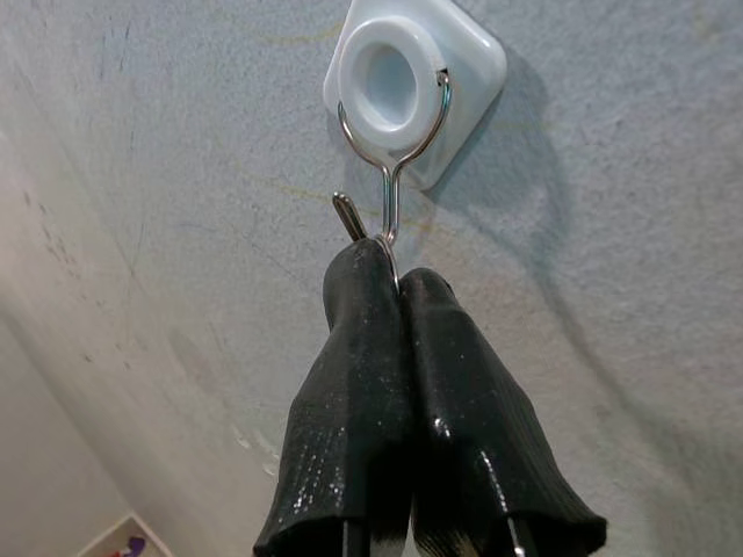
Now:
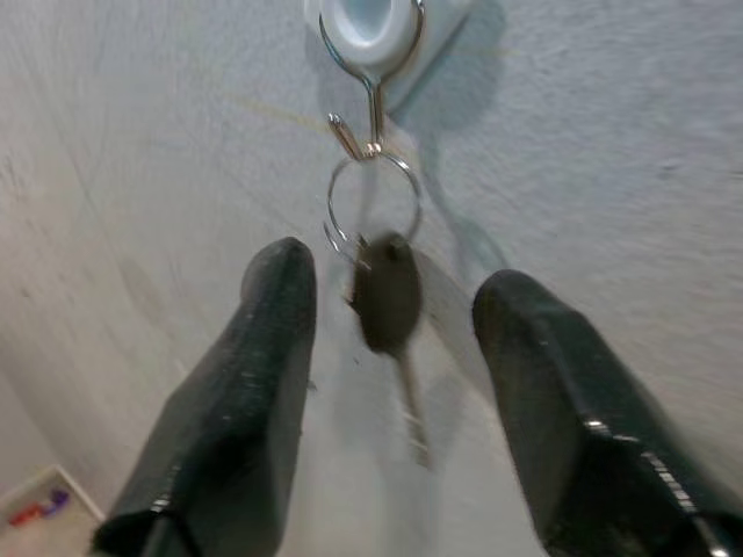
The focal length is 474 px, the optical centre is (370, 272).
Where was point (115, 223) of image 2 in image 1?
[161, 297]
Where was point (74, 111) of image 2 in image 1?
[113, 197]
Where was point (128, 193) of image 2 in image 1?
[169, 270]
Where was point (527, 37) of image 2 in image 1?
[574, 109]
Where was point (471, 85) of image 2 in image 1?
[514, 161]
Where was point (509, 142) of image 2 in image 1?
[564, 218]
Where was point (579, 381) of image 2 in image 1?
on the gripper
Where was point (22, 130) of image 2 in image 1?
[69, 215]
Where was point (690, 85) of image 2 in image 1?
out of view
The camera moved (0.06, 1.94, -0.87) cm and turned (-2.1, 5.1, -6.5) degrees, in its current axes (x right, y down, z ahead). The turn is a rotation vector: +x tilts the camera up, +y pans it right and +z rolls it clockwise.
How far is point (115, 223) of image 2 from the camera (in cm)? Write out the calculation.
Match in image 1: (161, 297)
Lens distortion: small
With the camera's turn undone = (161, 297) rotated by (2.1, -5.1, 6.5) degrees = (108, 253)
Shift in y = 253 − 223 = 30 px
Pixels from centre = 253 − 272 = -19 px
Depth = (focal length × move down − pixels from centre × move ahead) ÷ shift = (474 × 1.94 − (-19) × (-0.87)) ÷ 30 = (919.56 − 16.53) ÷ 30 = 903.03 ÷ 30 = 30.1 cm
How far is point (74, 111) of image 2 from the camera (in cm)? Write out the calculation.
Match in image 1: (113, 197)
Lens distortion: small
With the camera's turn undone = (113, 197) rotated by (2.1, -5.1, 6.5) degrees = (65, 142)
Shift in y = 142 − 111 = 31 px
Pixels from centre = 142 − 272 = -130 px
Depth = (focal length × move down − pixels from centre × move ahead) ÷ shift = (474 × 1.94 − (-130) × (-0.87)) ÷ 31 = (919.56 − 113.1) ÷ 31 = 806.46 ÷ 31 = 26.0 cm
